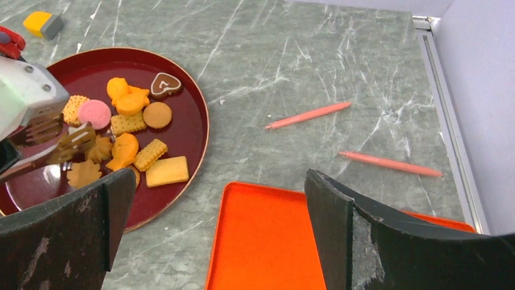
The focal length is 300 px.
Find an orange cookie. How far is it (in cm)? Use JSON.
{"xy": [158, 114], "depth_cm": 43.3}
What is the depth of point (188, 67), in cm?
49.3
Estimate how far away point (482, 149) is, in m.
0.440
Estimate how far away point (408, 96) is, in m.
0.476
